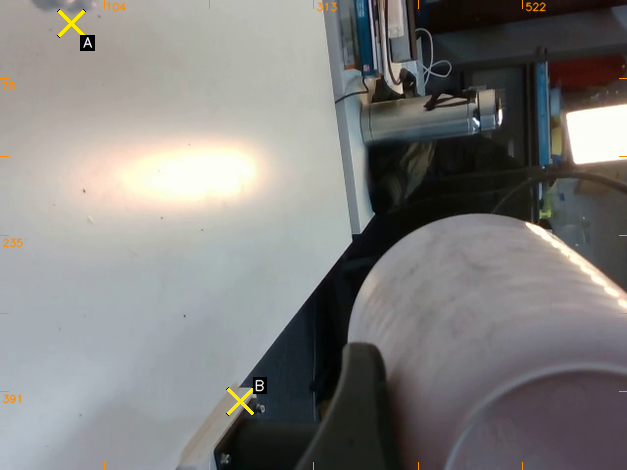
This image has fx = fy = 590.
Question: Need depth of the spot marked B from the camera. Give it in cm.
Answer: Approx. 49.9 centimetres

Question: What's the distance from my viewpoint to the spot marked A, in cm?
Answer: Approx. 34.7 centimetres

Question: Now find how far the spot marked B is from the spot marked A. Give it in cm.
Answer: Approx. 31.1 centimetres

